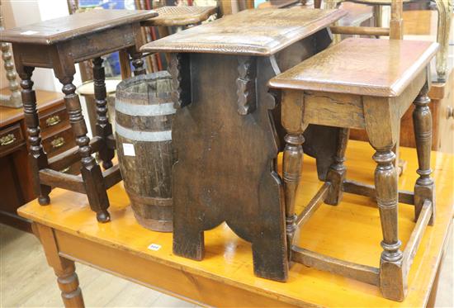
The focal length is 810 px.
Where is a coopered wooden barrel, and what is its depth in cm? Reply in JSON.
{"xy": [146, 146], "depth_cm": 214.6}
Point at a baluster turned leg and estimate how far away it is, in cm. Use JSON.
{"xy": [292, 157], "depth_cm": 188.9}
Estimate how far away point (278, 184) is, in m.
1.913
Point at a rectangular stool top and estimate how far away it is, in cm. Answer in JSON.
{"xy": [248, 31], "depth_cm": 196.4}
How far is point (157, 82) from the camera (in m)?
2.357
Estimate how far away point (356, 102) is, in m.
1.762
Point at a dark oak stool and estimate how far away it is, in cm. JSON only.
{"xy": [235, 125], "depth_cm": 193.8}
